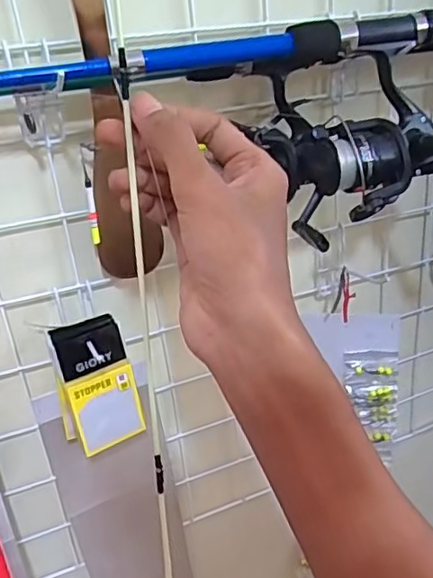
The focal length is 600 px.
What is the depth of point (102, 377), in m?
0.448
